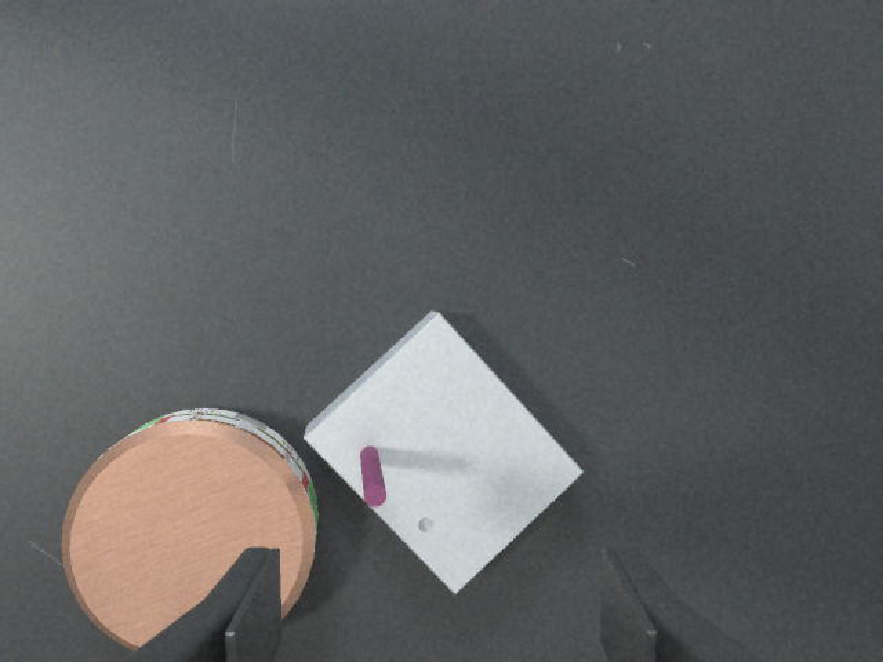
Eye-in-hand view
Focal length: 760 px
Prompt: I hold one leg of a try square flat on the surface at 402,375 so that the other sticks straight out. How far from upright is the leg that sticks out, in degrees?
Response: 0 deg.

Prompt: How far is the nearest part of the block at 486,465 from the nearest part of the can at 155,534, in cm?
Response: 0.9 cm.

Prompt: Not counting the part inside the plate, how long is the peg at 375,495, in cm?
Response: 5.4 cm.

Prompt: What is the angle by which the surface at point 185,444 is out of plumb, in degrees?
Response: 90 deg.

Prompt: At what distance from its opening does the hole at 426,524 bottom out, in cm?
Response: 0.3 cm.

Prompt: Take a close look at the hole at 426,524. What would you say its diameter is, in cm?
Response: 0.6 cm.

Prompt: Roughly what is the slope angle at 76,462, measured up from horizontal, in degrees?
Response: 0 deg.

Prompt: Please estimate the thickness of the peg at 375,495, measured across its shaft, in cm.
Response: 0.7 cm.

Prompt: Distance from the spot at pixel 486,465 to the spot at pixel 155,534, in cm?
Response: 11.8 cm.

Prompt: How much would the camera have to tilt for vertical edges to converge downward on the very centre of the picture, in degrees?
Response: 8 deg.

